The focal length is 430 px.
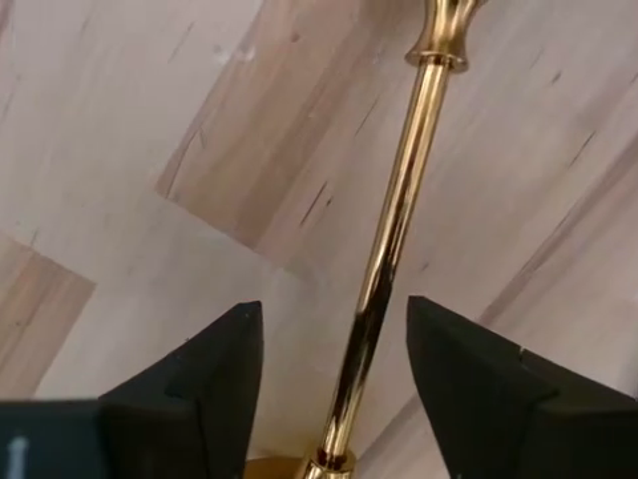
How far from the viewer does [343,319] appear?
118 mm

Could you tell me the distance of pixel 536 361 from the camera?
74 millimetres

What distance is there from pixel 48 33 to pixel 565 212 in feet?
0.429

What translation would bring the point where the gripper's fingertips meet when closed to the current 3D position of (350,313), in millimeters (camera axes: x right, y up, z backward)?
(4, 0, -8)

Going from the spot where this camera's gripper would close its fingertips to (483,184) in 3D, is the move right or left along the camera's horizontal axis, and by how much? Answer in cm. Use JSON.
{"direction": "right", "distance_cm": 3.7}

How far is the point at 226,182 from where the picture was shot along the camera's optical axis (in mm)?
102

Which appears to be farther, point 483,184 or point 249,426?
point 483,184

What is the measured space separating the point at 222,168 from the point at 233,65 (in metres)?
0.023

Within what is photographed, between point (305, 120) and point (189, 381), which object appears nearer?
point (189, 381)

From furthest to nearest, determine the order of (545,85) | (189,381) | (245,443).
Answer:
(545,85)
(245,443)
(189,381)

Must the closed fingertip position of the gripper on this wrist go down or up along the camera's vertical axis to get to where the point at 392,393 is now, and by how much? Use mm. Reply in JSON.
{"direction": "down", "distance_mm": 25}

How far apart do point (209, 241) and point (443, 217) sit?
0.060m

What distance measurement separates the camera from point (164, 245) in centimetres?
10.5

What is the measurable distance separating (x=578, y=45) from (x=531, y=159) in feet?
0.090

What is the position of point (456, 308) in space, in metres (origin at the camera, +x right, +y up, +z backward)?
(0.038, -0.019, -0.121)

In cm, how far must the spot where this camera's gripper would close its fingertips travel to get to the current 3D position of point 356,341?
1.9

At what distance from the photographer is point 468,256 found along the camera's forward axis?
11.7cm

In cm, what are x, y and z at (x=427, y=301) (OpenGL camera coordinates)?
(2.6, -1.5, -10.3)

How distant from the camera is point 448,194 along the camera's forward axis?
111mm

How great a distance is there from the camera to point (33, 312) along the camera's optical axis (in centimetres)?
10.5

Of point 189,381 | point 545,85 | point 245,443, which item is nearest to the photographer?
point 189,381

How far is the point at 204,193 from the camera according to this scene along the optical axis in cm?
10.2

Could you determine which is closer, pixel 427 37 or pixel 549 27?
pixel 427 37

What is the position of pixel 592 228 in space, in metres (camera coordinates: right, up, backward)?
(0.074, 0.003, -0.119)

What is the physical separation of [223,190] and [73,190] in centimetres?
3.5

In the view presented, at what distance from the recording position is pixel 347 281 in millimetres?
115

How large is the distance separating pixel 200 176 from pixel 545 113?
0.281 ft
